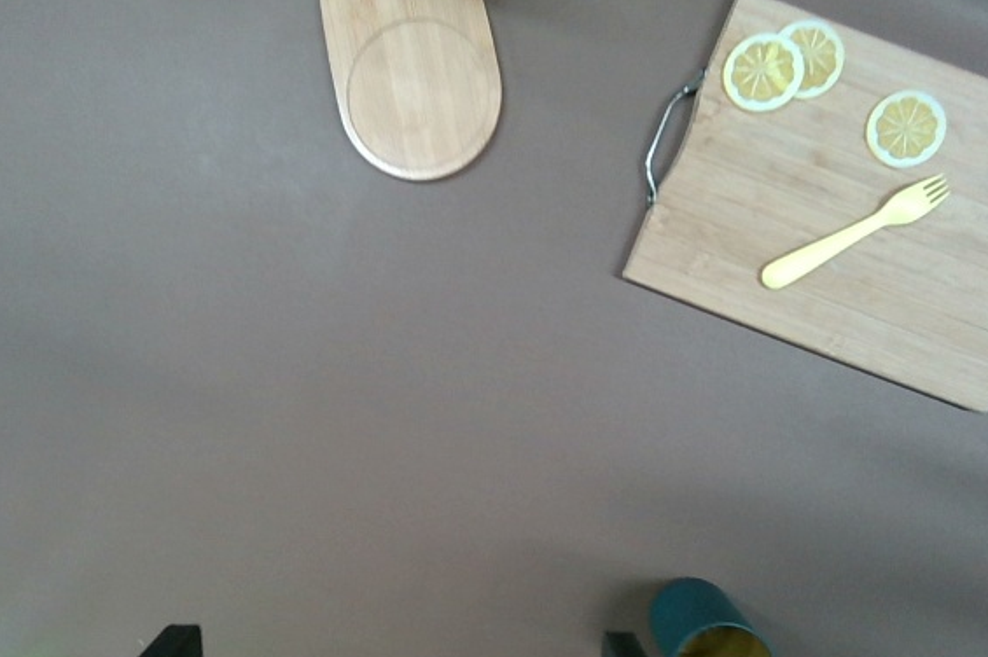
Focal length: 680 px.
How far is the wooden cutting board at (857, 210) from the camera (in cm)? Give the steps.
Real size ~ 24.1 cm
Endpoints: (805, 348), (917, 54)
Size in the image = sqrt((917 - 805)**2 + (348 - 54)**2) = 315 px
Distance from the camera = focal length * real size / size in the image = 680 * 24.1 / 315 = 52.0 cm
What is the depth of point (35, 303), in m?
0.620
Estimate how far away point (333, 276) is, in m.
0.599
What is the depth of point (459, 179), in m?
0.579
